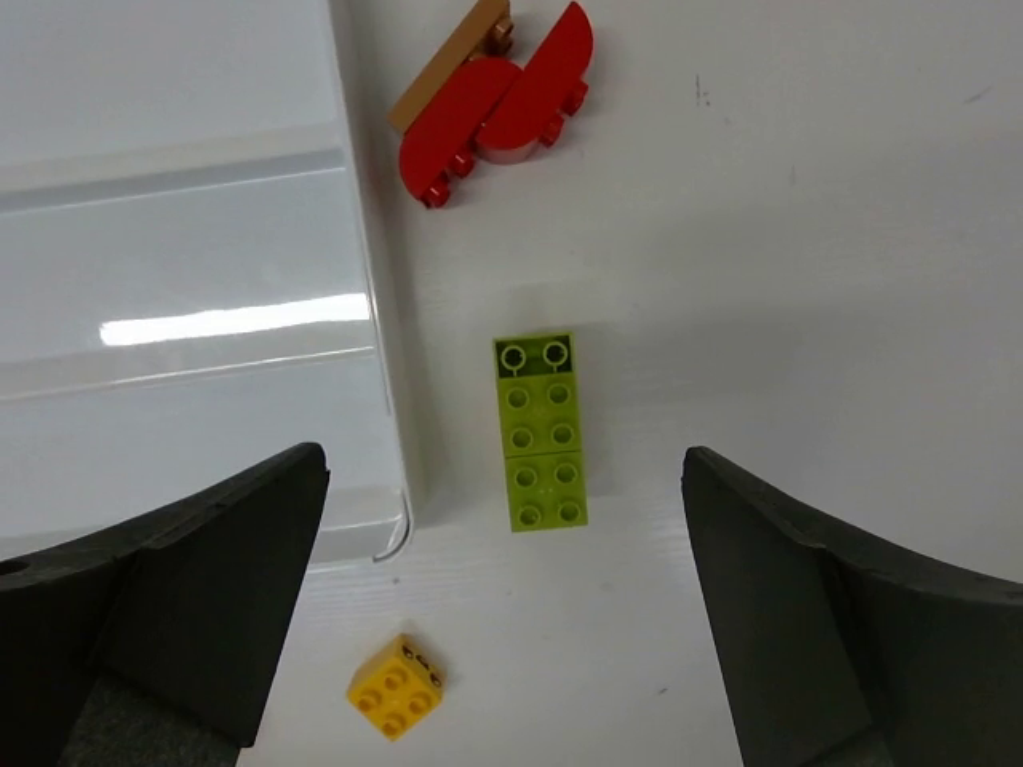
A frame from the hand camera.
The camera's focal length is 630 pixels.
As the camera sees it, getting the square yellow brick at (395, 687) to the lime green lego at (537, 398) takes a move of 63 mm to the right, 131 mm up and 36 mm back.
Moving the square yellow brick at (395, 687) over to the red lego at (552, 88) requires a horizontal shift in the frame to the right.
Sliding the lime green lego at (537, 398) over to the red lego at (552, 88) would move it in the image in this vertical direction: up.
